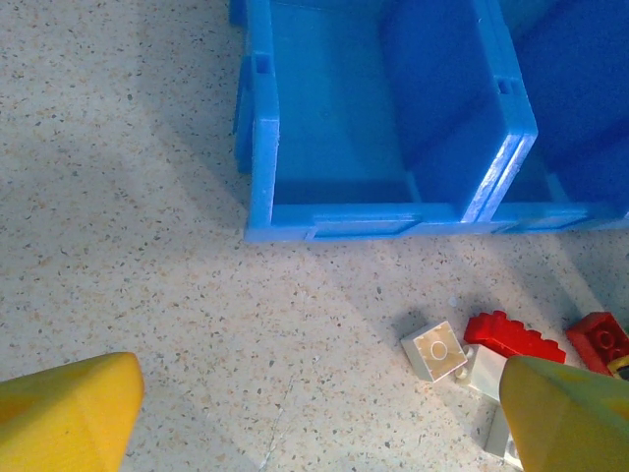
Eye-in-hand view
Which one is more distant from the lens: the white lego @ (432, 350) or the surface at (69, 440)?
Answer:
The white lego @ (432, 350) is deeper.
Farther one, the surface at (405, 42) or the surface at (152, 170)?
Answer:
The surface at (405, 42) is the farther one.
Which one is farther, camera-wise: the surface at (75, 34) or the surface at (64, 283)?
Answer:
That's the surface at (75, 34).
